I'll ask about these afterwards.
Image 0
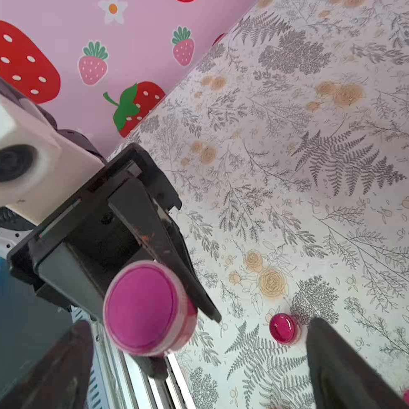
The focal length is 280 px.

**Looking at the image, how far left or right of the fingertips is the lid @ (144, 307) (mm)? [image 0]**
Maybe 22 mm left.

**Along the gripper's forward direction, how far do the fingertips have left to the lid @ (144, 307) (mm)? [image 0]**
Roughly 16 mm.

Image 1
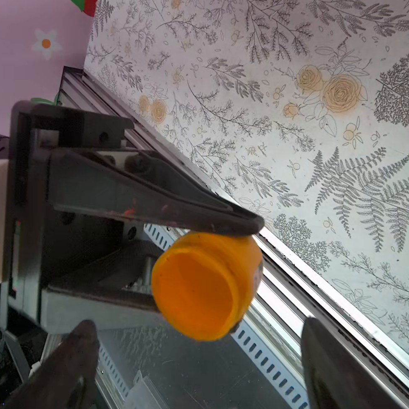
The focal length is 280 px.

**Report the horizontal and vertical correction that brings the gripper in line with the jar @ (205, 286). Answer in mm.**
Correction is 2 mm right and 18 mm up.

